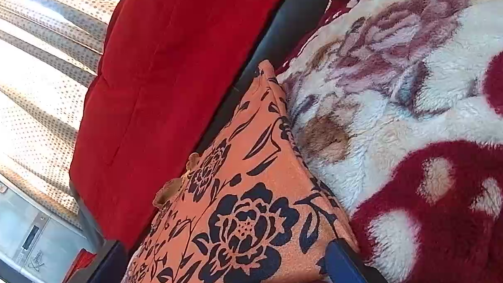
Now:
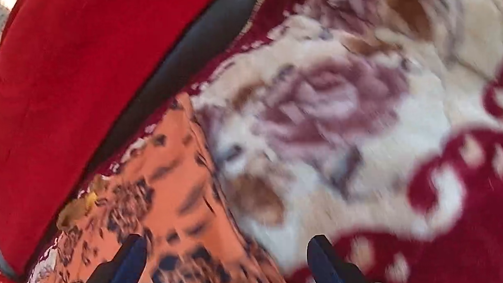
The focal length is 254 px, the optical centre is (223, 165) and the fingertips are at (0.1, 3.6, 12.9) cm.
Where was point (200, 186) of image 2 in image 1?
[269, 129]
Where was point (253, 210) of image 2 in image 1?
[321, 150]
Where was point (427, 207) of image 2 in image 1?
out of view
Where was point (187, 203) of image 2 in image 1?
[255, 146]
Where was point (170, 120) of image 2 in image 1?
[253, 87]
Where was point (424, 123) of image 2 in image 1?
[490, 24]
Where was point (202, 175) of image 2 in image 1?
[272, 120]
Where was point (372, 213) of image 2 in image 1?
[447, 126]
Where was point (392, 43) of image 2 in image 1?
out of view
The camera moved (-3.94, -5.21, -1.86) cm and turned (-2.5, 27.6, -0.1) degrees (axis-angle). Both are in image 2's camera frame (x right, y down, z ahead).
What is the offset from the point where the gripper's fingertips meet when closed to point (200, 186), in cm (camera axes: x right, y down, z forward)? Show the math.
In image 1: (269, 129)
Lens distortion: small
Without the rotation = (269, 129) rotated by (2.5, -27.6, 0.1) degrees = (144, 116)
Shift in y = 116 − 186 = -70 px
Pixels from centre = 116 − 165 = -49 px
Depth = (focal length × move down − pixels from centre × move ahead) / shift = (254 × (-5.21) − (-49) × (-1.86)) / (-70) = (-1323.34 − 91.14) / (-70) = -1414.48 / (-70) = 20.2 cm
Right of the camera = (x − centre x) × depth / focal length = (200 − 223) × 20.2 / 254 = -1.8 cm
Down from the camera = (y − centre y) × depth / focal length = (186 − 165) × 20.2 / 254 = 1.7 cm
From the fingertips = (right, down, depth) − fingertips = (-1.8, 1.7, 20.2) − (0.1, 3.6, 12.9) = (-1.9, -1.9, 7.3) cm
Is that point where the fingertips would close? no
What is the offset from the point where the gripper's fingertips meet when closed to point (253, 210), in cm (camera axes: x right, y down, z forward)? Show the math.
In image 1: (321, 150)
Lens distortion: small
Without the rotation = (321, 150) rotated by (2.5, -27.6, 0.1) degrees = (194, 140)
Shift in y = 140 − 210 = -70 px
Pixels from centre = 140 − 165 = -25 px
Depth = (focal length × move down − pixels from centre × move ahead) / shift = (254 × (-5.21) − (-25) × (-1.86)) / (-70) = (-1323.34 − 46.5) / (-70) = -1369.84 / (-70) = 19.6 cm
Right of the camera = (x − centre x) × depth / focal length = (253 − 223) × 19.6 / 254 = 2.3 cm
Down from the camera = (y − centre y) × depth / focal length = (210 − 165) × 19.6 / 254 = 3.5 cm
From the fingertips = (right, down, depth) − fingertips = (2.3, 3.5, 19.6) − (0.1, 3.6, 12.9) = (2.2, -0.1, 6.7) cm
Is that point where the fingertips would close? no
